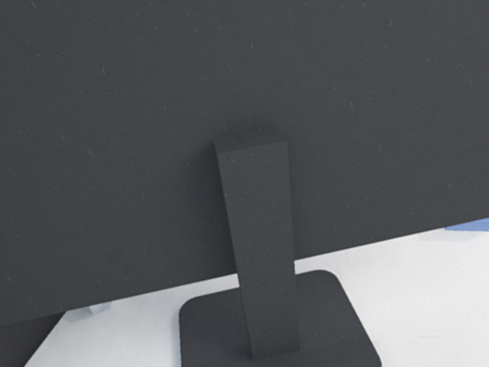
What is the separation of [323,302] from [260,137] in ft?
0.923

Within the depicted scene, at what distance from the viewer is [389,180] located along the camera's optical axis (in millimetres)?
375

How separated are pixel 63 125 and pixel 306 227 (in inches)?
9.27

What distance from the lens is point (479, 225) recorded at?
1.912 ft

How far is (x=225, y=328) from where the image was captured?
1.591ft

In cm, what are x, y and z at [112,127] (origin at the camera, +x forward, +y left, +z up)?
(29.8, 10.1, 4.3)

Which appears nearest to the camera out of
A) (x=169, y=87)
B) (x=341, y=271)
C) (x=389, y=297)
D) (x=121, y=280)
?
(x=169, y=87)

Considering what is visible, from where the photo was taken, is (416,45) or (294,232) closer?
(416,45)

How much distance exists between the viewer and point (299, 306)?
499 millimetres

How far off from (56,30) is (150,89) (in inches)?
2.77

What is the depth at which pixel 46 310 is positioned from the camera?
1.255 ft

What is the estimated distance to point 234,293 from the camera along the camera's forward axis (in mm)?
529

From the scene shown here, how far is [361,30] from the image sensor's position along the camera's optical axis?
294mm

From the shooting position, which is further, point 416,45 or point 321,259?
point 321,259

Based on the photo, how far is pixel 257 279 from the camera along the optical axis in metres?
0.375

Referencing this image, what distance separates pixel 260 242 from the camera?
0.352m

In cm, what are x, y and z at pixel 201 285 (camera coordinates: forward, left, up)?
(56.2, 6.2, -14.7)

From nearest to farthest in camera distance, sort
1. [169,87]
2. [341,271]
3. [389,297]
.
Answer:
[169,87]
[389,297]
[341,271]

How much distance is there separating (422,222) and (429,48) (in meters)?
0.185

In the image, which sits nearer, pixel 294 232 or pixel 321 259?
pixel 294 232

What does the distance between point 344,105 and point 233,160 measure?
10.5 cm

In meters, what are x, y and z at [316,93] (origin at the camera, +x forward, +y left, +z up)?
(0.315, -0.058, 0.072)

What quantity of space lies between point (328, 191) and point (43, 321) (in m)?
0.439
